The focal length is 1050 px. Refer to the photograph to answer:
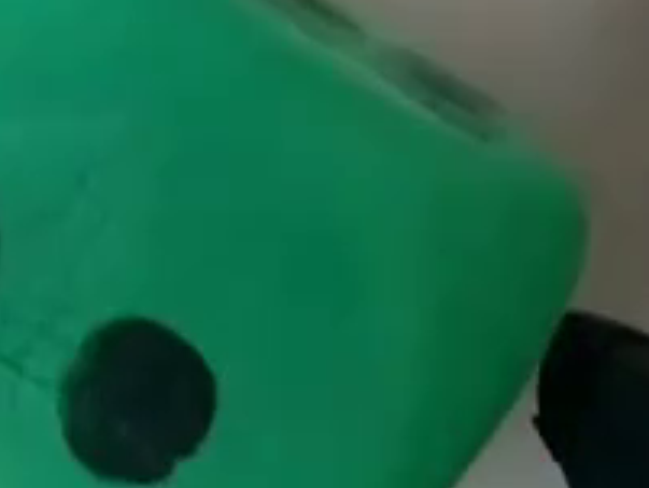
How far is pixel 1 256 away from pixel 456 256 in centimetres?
4.2

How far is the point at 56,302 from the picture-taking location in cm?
9.9

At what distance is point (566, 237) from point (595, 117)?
0.232 feet

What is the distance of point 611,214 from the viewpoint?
0.17 meters

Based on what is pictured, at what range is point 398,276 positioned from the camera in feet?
0.31

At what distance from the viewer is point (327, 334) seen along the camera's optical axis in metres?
0.10

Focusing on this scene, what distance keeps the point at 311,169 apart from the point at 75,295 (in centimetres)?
2.5

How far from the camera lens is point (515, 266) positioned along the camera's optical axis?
9.7 centimetres

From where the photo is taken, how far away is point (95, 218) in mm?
97

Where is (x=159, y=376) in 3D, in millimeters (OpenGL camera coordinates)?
(-16, -12, -98)

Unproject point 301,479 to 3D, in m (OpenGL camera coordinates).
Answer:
(-0.003, -0.021, -0.099)

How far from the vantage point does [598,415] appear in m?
0.11

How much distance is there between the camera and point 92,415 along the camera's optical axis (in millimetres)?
100

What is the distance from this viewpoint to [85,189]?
3.79 inches

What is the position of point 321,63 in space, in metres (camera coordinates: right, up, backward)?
(-0.001, 0.016, -0.095)

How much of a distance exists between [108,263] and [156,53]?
0.79 inches

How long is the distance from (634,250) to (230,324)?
0.09 meters
